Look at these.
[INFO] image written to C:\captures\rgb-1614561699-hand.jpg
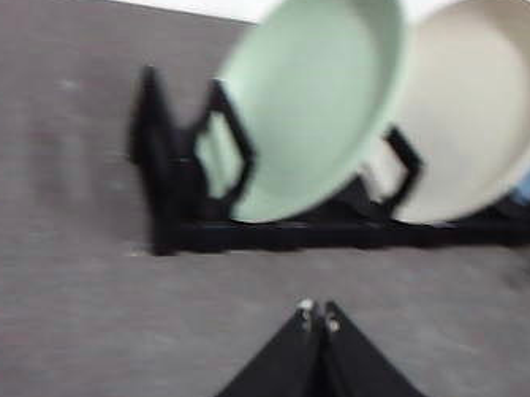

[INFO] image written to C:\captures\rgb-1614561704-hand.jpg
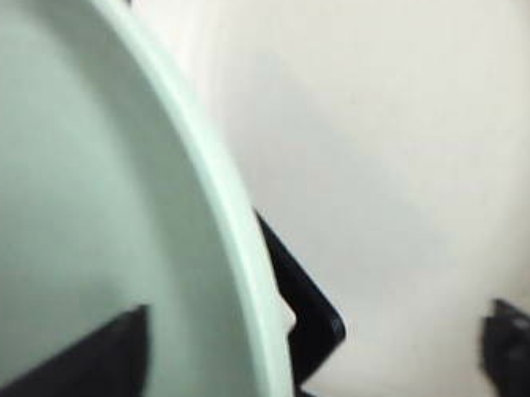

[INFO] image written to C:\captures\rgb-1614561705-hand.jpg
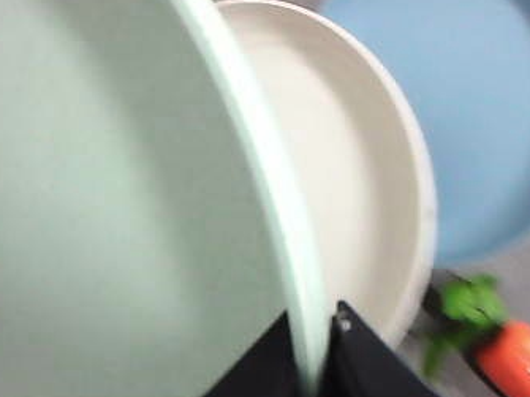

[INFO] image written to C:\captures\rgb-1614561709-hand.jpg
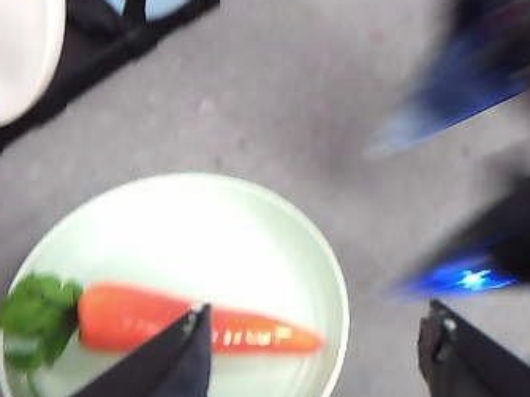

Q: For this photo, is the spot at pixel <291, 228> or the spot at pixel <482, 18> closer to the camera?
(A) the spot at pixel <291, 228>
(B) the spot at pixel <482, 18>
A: (B)
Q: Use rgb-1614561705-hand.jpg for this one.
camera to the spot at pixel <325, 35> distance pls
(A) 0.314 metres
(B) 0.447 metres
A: (A)
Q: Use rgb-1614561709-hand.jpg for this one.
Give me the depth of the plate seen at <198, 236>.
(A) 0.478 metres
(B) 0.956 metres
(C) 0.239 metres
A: (A)
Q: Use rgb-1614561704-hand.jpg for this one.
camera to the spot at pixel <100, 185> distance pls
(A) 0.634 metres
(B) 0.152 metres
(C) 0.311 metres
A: (B)
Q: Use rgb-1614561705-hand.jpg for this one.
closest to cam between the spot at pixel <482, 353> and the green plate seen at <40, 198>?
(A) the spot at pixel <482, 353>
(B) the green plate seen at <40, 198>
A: (B)
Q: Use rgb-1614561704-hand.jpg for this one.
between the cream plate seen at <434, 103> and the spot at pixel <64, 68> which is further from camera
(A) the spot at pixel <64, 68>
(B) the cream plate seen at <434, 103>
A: (B)
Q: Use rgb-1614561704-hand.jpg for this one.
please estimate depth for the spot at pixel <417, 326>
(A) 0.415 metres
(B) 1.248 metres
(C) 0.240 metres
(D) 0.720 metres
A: (C)
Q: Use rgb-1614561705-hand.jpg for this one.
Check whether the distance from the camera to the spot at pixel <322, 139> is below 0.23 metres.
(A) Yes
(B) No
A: (B)
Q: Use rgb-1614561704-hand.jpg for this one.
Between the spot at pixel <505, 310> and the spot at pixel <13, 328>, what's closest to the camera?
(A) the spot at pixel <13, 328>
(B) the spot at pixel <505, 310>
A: (B)
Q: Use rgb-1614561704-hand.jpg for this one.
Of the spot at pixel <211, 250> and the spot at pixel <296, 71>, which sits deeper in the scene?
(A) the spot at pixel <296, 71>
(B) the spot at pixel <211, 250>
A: (A)
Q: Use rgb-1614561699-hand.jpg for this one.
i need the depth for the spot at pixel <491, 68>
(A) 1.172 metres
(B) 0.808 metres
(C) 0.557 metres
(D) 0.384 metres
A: (C)
